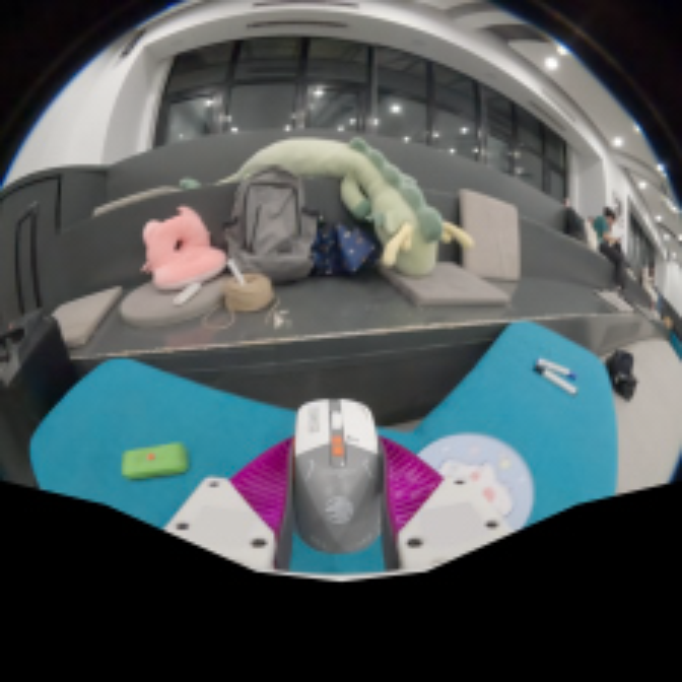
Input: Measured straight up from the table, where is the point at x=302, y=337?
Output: 0.0 in.
